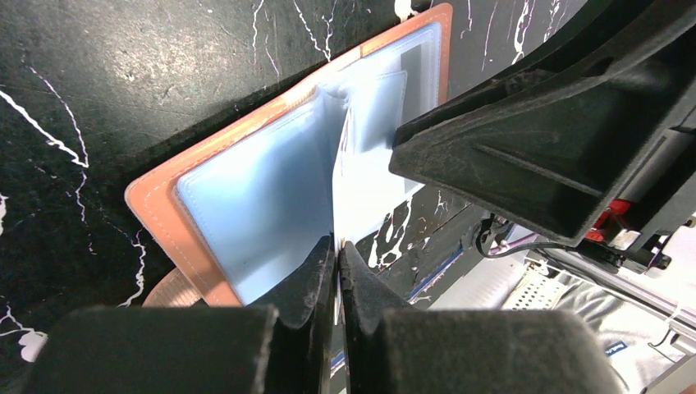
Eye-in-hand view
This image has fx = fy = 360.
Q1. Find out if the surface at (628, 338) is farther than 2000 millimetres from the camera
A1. no

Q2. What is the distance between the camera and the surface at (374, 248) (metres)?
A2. 0.235 metres

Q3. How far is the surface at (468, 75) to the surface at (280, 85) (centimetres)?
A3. 14.1 centimetres

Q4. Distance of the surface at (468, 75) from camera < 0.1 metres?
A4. no

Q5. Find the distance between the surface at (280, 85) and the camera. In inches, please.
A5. 5.0 inches

